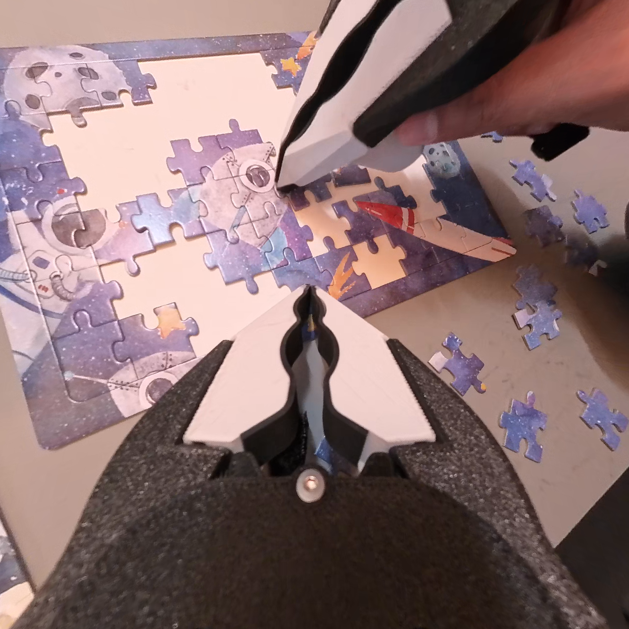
- the spot at pixel (x=256, y=284) depth estimate: 5.9 in.
- the spot at pixel (x=421, y=437) depth estimate: 2.5 in.
- the spot at pixel (x=438, y=183) depth estimate: 7.7 in.
- the spot at pixel (x=297, y=49) depth estimate: 7.6 in.
- the spot at pixel (x=362, y=400) depth estimate: 2.9 in.
- the spot at pixel (x=293, y=247) depth estimate: 6.3 in.
